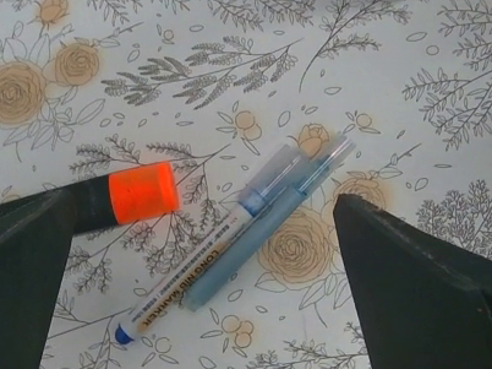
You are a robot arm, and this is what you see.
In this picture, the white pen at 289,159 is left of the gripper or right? right
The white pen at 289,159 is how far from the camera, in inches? 10
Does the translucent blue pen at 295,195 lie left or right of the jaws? right
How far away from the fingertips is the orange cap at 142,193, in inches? 4
